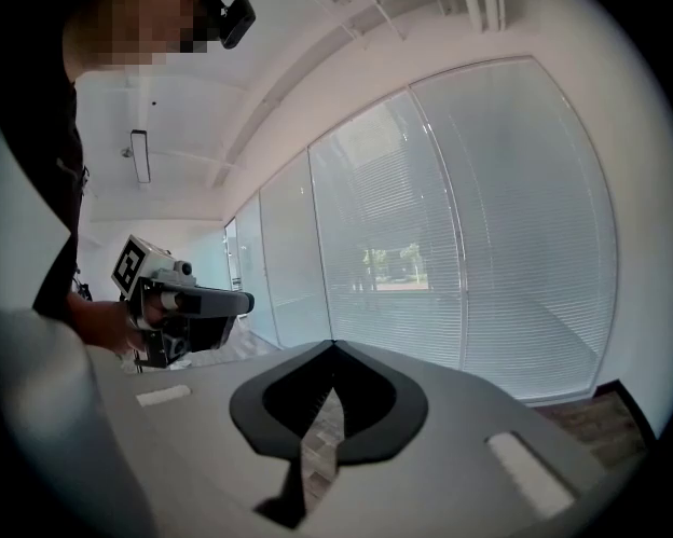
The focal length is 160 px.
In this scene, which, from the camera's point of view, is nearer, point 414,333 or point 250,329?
point 414,333

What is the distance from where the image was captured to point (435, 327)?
0.979 m

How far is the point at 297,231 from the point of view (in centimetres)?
169.2

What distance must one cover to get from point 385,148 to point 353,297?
1.222 metres

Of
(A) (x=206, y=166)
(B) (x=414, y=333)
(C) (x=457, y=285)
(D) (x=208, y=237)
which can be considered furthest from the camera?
(D) (x=208, y=237)

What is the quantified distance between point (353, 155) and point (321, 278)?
3.736 feet

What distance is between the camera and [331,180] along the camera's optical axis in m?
1.364

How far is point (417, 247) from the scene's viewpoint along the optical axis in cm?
101.0

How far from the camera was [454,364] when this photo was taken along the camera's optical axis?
89.9cm

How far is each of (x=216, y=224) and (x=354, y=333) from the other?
144.86 inches

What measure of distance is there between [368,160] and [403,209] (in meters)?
0.516

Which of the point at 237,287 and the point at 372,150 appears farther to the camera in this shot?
the point at 237,287

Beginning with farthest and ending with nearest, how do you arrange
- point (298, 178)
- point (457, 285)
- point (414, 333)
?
point (298, 178), point (414, 333), point (457, 285)

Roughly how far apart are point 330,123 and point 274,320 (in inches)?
97.69

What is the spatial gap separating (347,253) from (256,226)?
1.648m

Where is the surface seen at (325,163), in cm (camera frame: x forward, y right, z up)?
(138.4, -11.1, 100.5)

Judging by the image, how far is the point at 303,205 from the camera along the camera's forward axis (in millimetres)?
1604

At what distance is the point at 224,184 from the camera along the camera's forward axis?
3.110m

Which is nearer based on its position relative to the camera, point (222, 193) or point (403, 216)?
point (403, 216)

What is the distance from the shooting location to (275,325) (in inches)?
85.74

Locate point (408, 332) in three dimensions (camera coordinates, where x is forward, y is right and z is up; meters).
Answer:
(1.101, 0.523, -0.470)

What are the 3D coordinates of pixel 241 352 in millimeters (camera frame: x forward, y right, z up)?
(2077, -1400, -1227)

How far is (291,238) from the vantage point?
1757 mm
